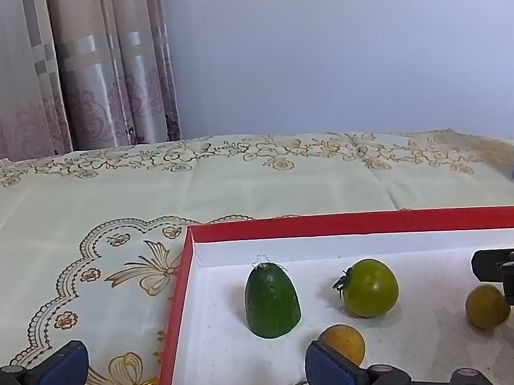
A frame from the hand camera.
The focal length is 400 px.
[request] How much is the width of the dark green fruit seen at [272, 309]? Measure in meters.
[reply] Approximately 0.030m.
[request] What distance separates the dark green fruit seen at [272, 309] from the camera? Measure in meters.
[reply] Approximately 0.219m.
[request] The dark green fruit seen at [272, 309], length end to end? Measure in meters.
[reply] Approximately 0.045m.
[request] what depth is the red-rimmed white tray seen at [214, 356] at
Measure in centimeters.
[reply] Approximately 22.3cm.
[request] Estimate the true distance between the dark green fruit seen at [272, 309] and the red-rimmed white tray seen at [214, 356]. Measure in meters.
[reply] Approximately 0.043m.
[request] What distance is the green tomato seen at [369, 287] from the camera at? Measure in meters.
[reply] Approximately 0.216m.
